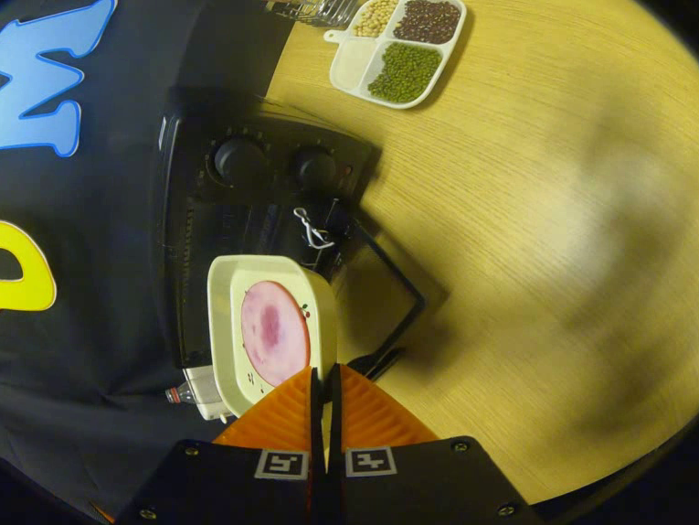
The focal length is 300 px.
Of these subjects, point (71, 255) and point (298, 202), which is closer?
point (298, 202)

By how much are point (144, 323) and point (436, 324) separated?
0.693m

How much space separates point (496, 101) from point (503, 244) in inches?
4.94

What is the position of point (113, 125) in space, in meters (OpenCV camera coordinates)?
(-0.386, -0.255, 0.314)

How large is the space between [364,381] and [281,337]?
0.068 metres

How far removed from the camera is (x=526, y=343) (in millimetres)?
186

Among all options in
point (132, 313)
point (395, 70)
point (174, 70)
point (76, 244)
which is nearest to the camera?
point (395, 70)

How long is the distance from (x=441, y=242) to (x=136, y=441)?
3.469ft

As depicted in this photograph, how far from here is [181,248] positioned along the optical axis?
0.721 ft

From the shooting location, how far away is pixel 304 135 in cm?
20.8

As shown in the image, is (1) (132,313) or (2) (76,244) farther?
(1) (132,313)

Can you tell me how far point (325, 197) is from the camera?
26.9 centimetres

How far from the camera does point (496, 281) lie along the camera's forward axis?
0.204 metres

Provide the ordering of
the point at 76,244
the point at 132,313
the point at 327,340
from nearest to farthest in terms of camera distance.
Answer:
the point at 327,340, the point at 76,244, the point at 132,313

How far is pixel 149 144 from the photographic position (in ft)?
1.247

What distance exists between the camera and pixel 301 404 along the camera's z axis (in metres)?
0.103

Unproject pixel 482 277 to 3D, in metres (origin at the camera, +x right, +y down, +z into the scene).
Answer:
(0.105, 0.014, 0.213)

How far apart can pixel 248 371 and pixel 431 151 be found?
0.260 m

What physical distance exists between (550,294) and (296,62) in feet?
1.561

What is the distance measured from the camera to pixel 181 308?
27.4cm

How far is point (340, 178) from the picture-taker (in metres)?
0.261

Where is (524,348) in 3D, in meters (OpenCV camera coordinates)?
(0.136, 0.076, 0.188)

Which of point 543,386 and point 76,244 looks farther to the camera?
point 76,244
